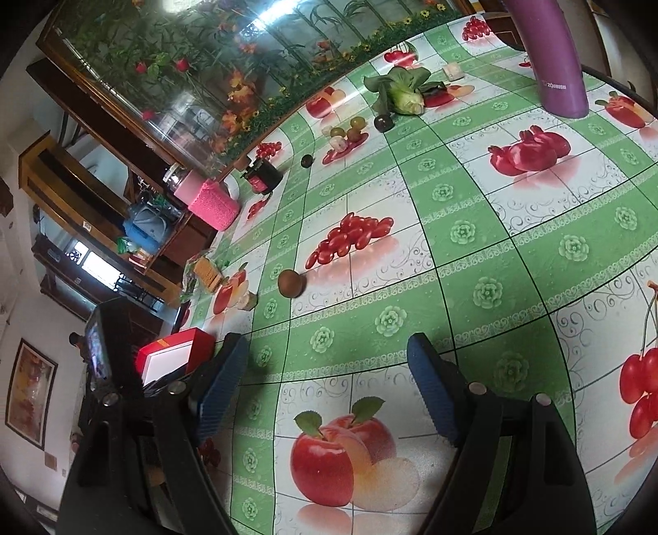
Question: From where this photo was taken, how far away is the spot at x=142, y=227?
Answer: 1.34 m.

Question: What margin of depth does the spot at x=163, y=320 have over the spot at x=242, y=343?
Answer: 3.09 m.

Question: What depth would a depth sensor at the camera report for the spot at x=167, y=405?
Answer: 0.06 m.

